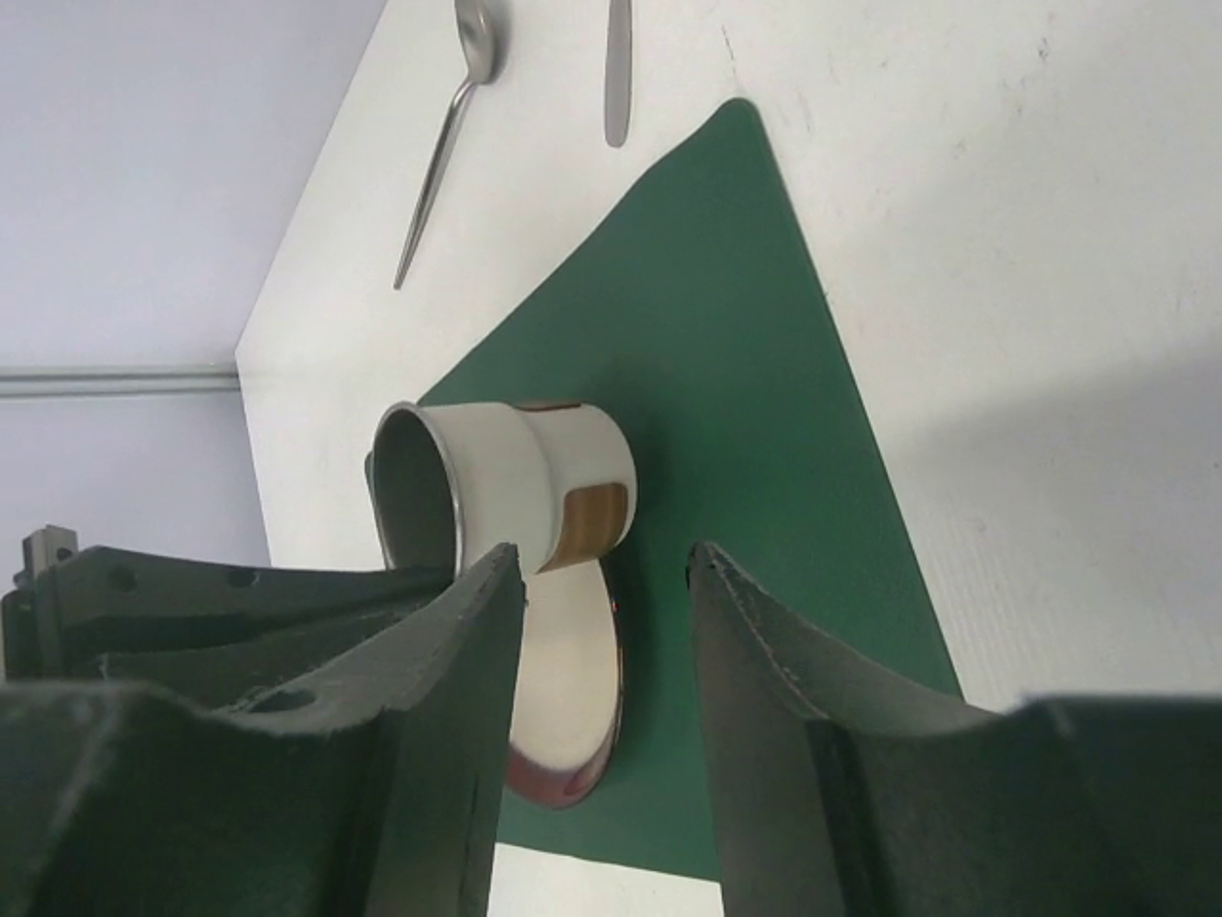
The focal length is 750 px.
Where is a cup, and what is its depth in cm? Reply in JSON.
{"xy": [468, 478], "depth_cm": 24.9}
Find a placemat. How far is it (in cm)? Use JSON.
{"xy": [684, 323], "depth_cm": 31.0}
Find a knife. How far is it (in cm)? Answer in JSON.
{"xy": [617, 106], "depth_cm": 32.8}
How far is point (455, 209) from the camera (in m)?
0.457
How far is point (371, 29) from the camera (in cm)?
53.1
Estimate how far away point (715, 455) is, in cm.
30.3
